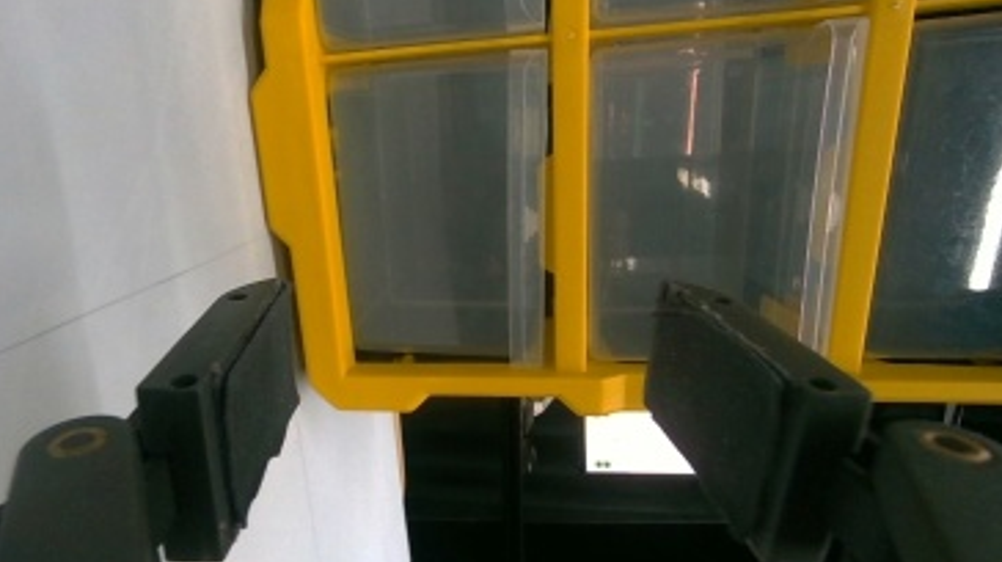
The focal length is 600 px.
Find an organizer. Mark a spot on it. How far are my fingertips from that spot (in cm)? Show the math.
Where the fingertips would meet: pixel (470, 340), depth ≈ 11.2 cm
Organizer: pixel (532, 161), depth ≈ 21.0 cm
Ahead = object depth - fingertip depth = 21.0 - 11.2 = 9.8 cm
Right of the fingertips ≈ 3.0 cm
Down from the fingertips ≈ -5.7 cm
Total distance = √(ahead² + right² + down²) = √(9.8² + 3.0² + (-5.7)²) = 11.7 cm
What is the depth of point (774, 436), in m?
0.073
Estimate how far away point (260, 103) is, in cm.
21.6
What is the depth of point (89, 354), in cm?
14.2
